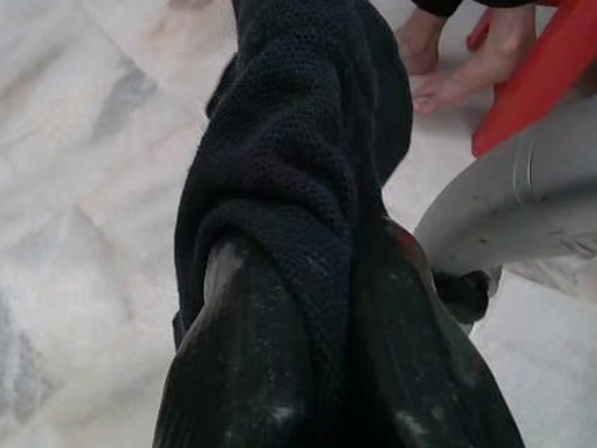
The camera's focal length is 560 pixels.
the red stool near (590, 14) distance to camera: 798 mm
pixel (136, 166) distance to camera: 1008 mm
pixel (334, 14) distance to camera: 96 mm
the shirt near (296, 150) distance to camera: 81 mm
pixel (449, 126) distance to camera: 1110 mm
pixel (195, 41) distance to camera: 1152 mm
